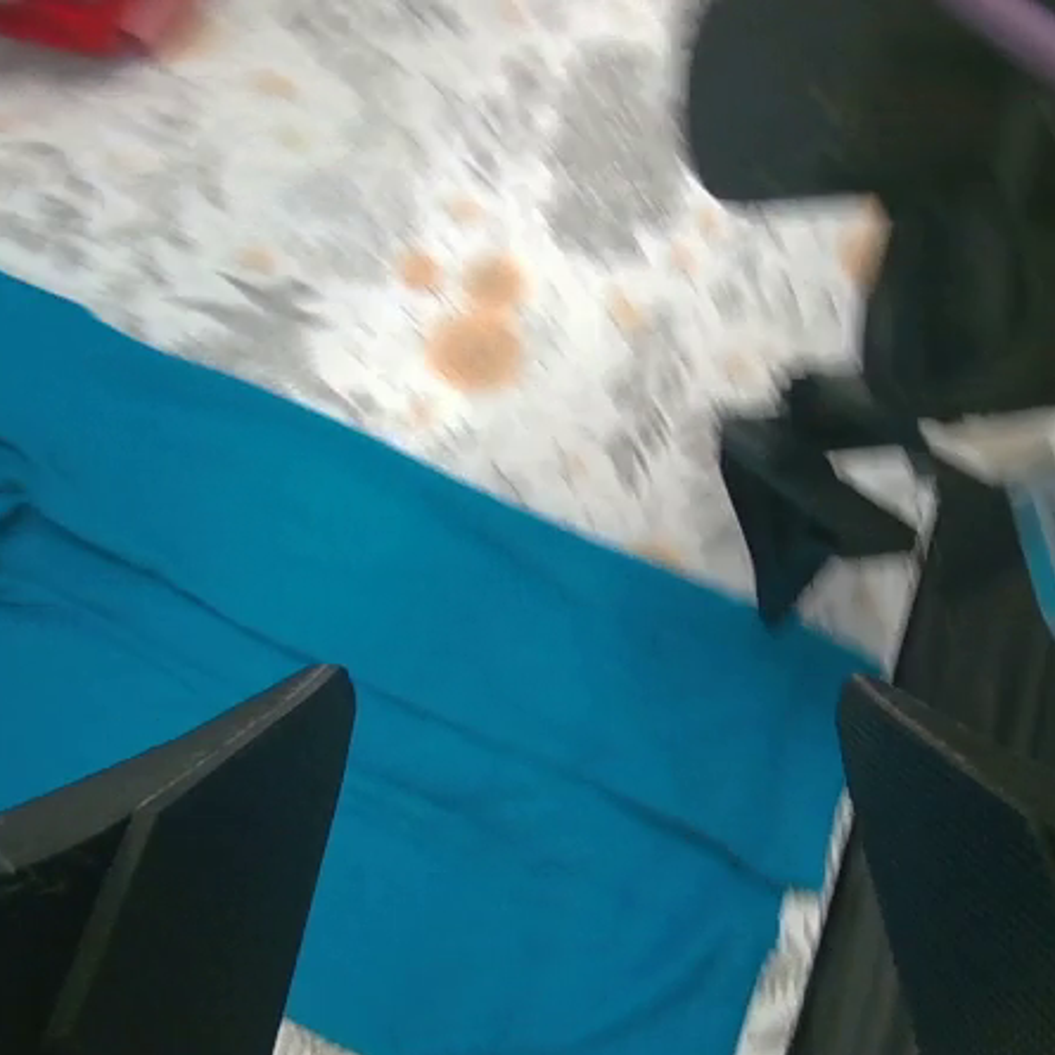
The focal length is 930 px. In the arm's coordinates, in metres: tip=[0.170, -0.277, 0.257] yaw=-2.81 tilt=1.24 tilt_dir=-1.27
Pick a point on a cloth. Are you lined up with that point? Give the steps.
Cloth: pixel (110, 539)
Going straight down, the gripper lands at: (542, 833)
Error right in the image ≈ -0.190 m
Error up in the image ≈ 0.120 m
Image right, in the arm's axes = (cos(yaw), sin(yaw)) = (cos(-2.81), sin(-2.81)) = (-0.946, -0.326)
Image up, in the arm's axes = (-sin(yaw), cos(yaw)) = (0.326, -0.946)
Move = error right × image right + error up × image up = -0.190 × (-0.946, -0.326) + 0.120 × (0.326, -0.946) = (0.219, -0.052) m
Target = tip + move = (0.170, -0.277) + (0.219, -0.052) = (0.389, -0.329) m
Distance to move = √(0.219² + (-0.052)²) = 0.225 m
Lined up (within 0.02 m)? 0.225 ≥ 0.02, so no
